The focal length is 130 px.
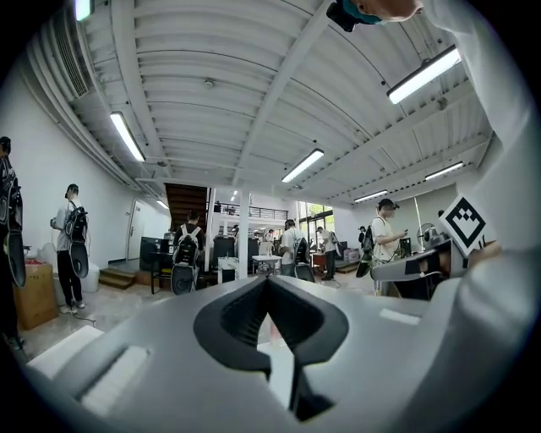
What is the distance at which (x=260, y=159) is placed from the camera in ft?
8.69

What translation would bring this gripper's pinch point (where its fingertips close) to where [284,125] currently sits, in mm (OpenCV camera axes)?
(242, -1449, 1651)

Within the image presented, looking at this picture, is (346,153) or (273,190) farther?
(273,190)

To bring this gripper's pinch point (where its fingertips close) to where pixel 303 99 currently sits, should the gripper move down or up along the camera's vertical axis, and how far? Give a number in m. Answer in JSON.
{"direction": "up", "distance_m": 1.558}

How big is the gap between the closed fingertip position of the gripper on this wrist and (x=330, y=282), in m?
4.03

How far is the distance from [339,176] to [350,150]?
44.66 inches

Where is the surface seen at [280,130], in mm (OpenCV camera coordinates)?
(192, -1375, 1871)

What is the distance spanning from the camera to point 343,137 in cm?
187.9

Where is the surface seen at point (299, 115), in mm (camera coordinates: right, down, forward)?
(453, -1443, 1559)

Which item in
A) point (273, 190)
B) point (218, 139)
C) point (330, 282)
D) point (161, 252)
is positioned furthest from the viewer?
point (273, 190)

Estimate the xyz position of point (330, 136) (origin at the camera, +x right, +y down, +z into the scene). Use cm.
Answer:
(107.6, -136.2, 190.3)

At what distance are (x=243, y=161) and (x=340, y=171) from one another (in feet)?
7.97

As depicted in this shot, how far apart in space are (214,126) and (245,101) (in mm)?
684

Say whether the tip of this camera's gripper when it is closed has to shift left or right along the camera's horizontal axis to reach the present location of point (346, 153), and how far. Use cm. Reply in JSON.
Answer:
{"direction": "right", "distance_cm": 161.9}

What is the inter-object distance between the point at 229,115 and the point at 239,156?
0.99 m

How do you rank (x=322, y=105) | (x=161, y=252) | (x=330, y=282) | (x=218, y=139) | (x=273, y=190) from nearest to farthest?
(x=322, y=105) < (x=218, y=139) < (x=161, y=252) < (x=330, y=282) < (x=273, y=190)

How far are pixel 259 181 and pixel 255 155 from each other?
121.2cm

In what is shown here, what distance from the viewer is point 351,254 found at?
484.7cm

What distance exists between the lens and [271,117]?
5.295 feet

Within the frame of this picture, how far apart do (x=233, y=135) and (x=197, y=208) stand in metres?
2.90

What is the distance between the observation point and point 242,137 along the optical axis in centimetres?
200.5

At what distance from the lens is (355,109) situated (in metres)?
1.30

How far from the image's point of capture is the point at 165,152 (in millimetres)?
2104

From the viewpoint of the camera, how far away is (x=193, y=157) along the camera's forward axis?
241.2cm

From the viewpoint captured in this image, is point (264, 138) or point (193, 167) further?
point (193, 167)

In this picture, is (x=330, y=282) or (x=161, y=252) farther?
(x=330, y=282)

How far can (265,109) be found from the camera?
1332mm
